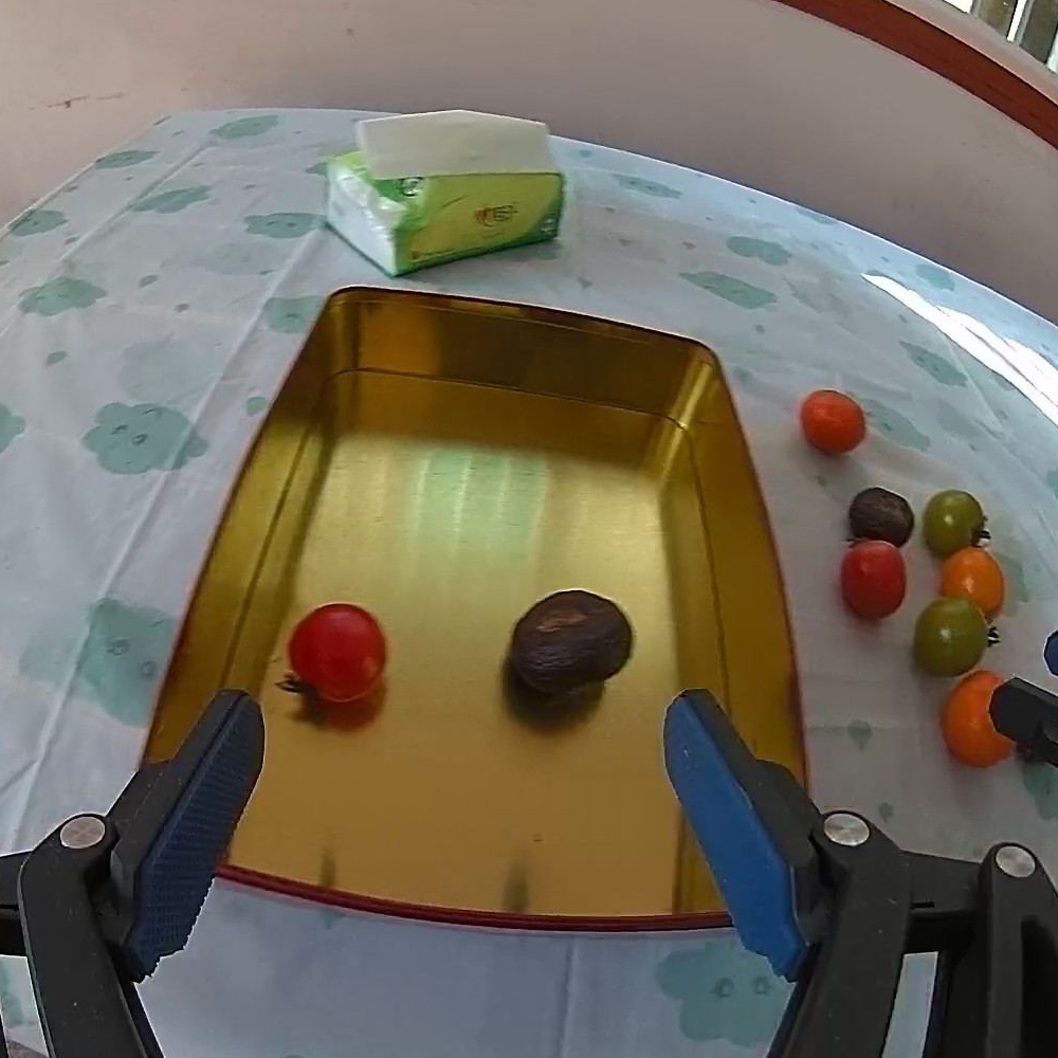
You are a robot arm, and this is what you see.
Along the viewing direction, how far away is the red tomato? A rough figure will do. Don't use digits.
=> Nineteen centimetres.
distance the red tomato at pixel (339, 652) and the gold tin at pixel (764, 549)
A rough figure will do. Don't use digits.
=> Fourteen centimetres.
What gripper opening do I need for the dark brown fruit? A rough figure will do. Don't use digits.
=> Four centimetres.
